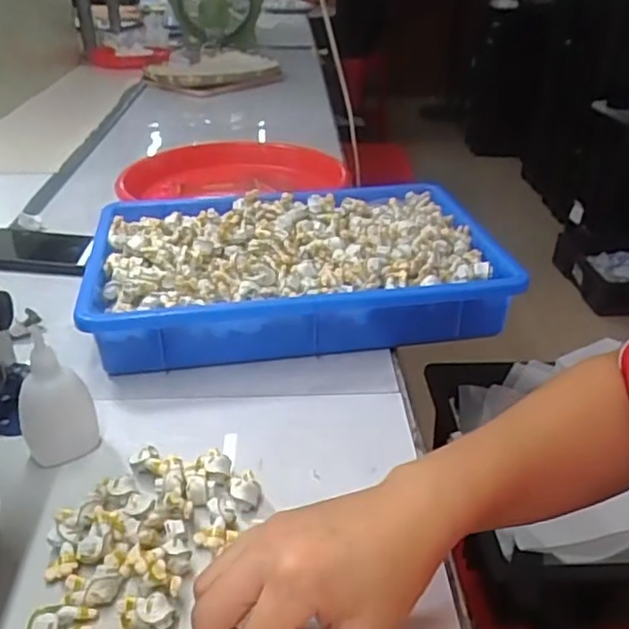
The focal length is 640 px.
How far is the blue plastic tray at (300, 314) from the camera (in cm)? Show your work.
Endpoints: (74, 312), (527, 274)
True size ≈ 43.2 cm
Size in the image = √((527 − 74)² + (312 − 274)²) = 455 px
Distance = focal length × true size / size in the image = 640 × 43.2 / 455 = 60.8 cm
